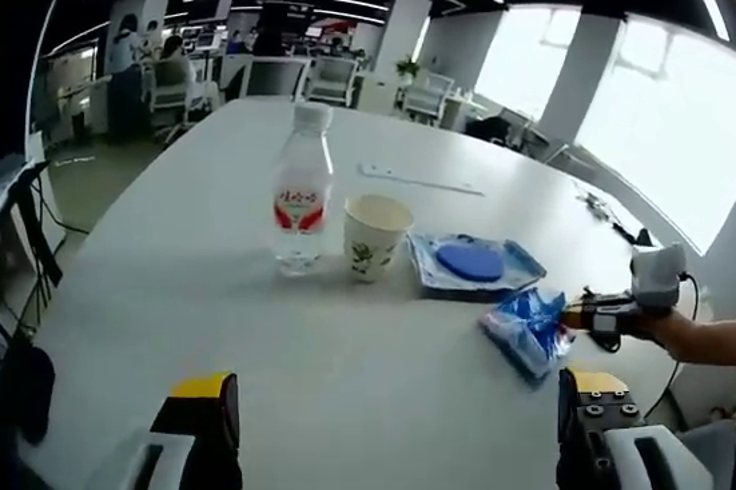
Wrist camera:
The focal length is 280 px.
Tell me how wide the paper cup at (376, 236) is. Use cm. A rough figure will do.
6 centimeters
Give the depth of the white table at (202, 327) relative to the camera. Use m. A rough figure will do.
0.21 meters
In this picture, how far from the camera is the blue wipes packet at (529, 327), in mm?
287 millimeters
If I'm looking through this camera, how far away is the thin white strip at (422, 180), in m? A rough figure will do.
0.59 meters
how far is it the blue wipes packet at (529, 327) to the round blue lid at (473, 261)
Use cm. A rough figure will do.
13 centimeters
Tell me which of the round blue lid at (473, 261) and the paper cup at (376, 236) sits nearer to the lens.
The paper cup
